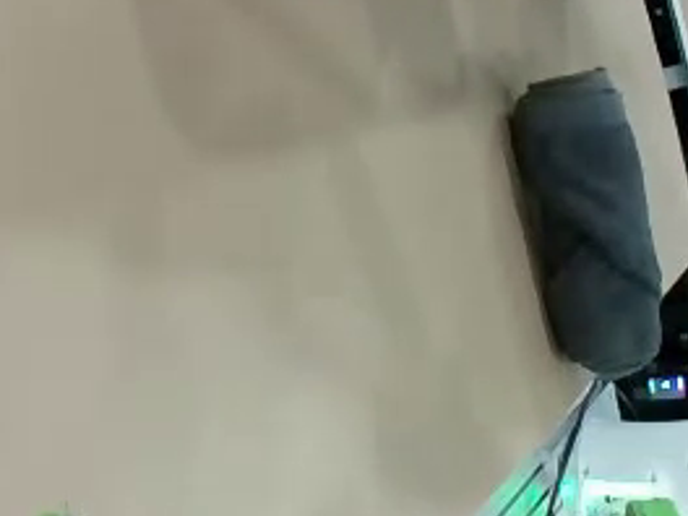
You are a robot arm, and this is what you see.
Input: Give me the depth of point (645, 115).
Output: About 98.2 centimeters.
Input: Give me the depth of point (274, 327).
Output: About 39.1 centimeters.
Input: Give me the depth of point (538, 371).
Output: About 61.7 centimeters.
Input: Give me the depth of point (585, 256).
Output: About 61.8 centimeters.
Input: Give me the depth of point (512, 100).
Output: About 65.3 centimeters.
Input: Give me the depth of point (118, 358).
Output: About 31.6 centimeters.
